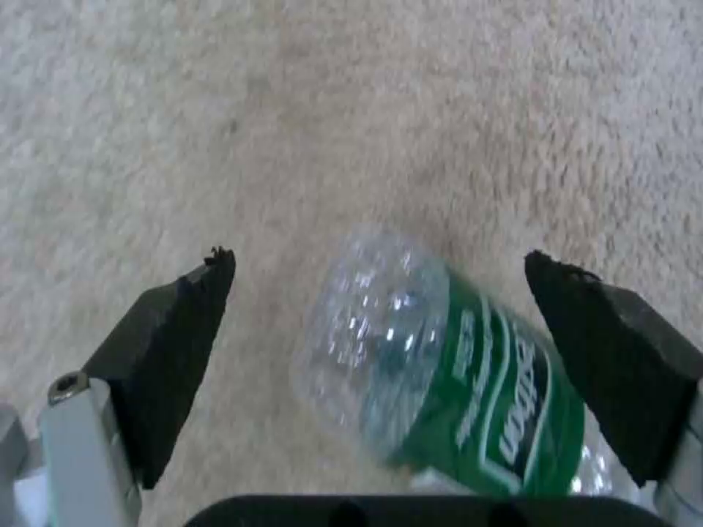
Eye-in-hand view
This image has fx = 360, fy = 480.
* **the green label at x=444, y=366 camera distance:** 9.4 cm
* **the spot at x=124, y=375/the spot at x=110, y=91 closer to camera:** The spot at x=124, y=375
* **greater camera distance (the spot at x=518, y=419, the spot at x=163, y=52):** The spot at x=163, y=52
